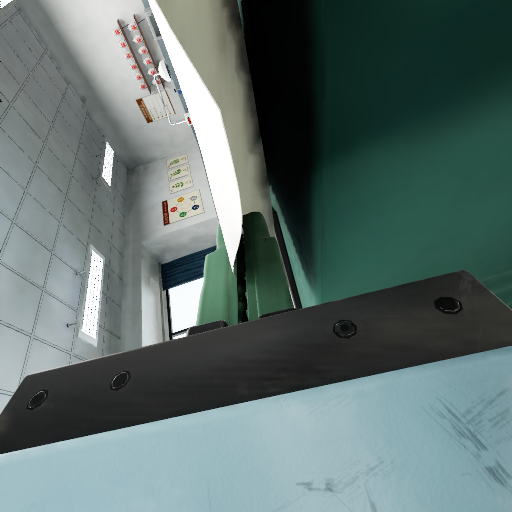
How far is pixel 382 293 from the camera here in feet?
0.208

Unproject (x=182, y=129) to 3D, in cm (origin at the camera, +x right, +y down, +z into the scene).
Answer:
(-188.3, -324.1, 728.5)

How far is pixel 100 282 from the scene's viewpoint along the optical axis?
407.9 centimetres

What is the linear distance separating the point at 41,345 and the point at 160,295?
2.905m

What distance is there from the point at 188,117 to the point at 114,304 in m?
3.259

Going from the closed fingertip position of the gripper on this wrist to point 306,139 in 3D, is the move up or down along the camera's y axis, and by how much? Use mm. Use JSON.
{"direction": "up", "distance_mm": 52}

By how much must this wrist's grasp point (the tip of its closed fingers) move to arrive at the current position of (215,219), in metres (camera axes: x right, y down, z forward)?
(-0.848, -0.756, 5.843)

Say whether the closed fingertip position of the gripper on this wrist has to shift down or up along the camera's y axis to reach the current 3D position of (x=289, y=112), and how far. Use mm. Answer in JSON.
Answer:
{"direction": "up", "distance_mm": 75}

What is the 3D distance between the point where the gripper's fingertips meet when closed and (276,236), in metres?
0.245

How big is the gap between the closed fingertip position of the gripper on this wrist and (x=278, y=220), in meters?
0.238

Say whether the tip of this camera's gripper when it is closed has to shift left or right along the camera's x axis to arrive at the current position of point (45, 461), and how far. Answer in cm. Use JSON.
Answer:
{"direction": "left", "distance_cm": 3.2}

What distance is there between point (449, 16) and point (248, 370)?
161 mm

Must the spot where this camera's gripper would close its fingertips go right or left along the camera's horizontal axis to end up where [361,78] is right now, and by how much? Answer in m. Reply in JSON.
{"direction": "right", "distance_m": 0.055}

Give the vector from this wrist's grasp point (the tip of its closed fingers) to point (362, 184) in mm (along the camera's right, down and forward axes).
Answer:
(76, -34, 35)

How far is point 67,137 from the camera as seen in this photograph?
5132 mm

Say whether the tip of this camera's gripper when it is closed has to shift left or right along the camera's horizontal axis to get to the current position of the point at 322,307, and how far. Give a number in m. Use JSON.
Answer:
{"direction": "right", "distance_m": 0.021}

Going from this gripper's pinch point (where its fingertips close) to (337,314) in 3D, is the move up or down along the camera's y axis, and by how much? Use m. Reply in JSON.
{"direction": "down", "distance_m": 0.026}

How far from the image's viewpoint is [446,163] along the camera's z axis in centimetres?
19.1

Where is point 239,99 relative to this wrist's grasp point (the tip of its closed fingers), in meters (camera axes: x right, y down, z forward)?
(-0.003, -0.075, 0.007)

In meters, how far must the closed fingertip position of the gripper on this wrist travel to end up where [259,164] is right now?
0.083
